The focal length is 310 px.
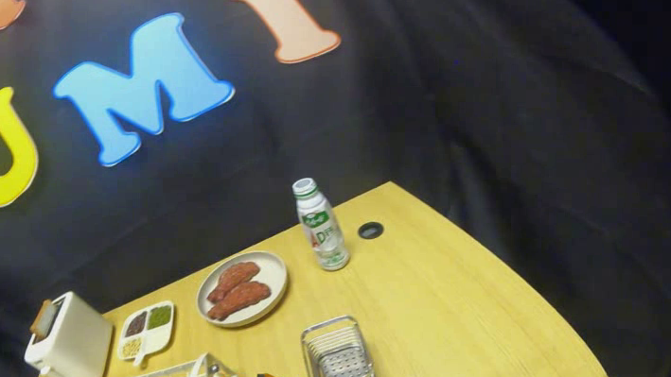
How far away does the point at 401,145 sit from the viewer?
83.9 centimetres

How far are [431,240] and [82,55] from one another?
2.821 feet

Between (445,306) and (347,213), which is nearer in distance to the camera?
(445,306)

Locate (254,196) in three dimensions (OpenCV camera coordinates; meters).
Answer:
(-0.188, 0.018, 0.709)

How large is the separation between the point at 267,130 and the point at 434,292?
510mm

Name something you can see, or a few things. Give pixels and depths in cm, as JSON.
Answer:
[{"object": "small metal basket", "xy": [339, 363], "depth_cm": 34.4}, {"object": "small divided dish", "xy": [147, 329], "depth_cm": 48.1}, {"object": "wooden table", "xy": [466, 331], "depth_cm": 35.7}, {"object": "white toaster", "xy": [70, 338], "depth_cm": 35.4}, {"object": "small bottle", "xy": [321, 225], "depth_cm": 50.2}]

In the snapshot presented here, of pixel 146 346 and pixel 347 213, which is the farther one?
pixel 347 213

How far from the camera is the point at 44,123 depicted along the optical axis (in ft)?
1.527

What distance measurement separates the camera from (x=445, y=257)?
1.645 feet

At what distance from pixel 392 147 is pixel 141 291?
0.796 m

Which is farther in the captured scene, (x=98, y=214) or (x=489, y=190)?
(x=489, y=190)

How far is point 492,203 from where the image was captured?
30.61 inches

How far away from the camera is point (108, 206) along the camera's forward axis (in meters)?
0.569

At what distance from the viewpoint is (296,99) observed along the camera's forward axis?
2.281 ft

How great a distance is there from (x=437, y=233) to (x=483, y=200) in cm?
33.8

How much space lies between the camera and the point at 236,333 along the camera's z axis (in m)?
0.452

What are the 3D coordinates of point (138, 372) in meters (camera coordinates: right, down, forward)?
(-0.347, 0.380, 0.383)

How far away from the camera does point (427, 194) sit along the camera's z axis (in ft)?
3.049
